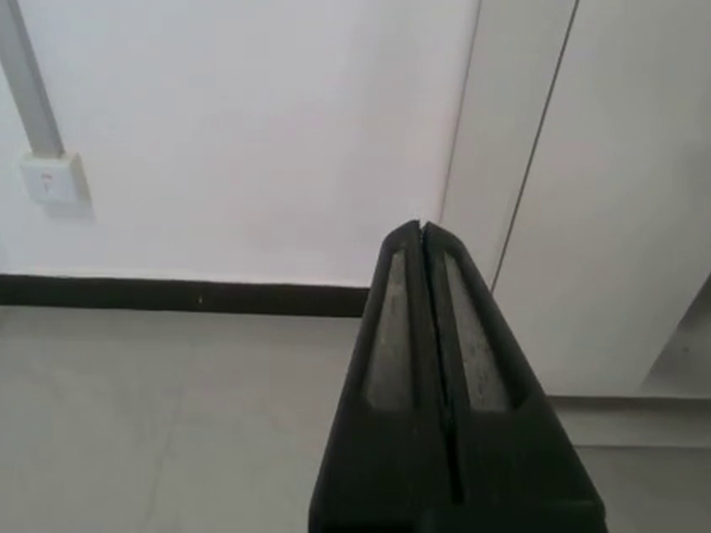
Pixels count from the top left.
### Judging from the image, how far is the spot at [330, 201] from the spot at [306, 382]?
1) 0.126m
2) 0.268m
2)

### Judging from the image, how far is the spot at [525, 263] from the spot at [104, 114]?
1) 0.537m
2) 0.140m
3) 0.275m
1)

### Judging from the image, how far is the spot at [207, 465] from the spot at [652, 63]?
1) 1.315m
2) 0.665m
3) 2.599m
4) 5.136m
2)

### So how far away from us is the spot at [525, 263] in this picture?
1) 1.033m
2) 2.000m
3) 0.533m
3)

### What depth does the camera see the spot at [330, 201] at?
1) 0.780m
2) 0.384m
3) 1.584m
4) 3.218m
1)

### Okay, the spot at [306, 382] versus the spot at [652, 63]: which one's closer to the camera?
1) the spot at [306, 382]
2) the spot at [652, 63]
2)

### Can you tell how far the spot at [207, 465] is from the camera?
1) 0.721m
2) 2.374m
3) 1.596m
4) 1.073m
1)

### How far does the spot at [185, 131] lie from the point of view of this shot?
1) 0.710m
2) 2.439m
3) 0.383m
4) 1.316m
1)

